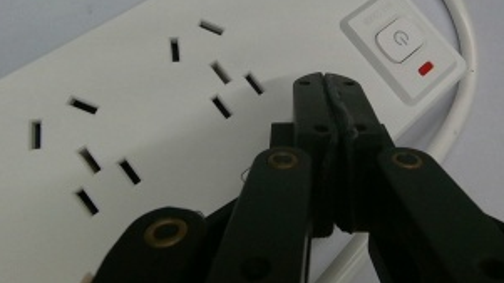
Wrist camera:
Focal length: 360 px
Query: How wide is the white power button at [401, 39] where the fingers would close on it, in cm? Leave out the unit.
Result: 1.2
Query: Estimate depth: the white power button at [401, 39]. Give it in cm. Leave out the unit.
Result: 12.6
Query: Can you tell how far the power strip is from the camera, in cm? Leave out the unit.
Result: 10.2
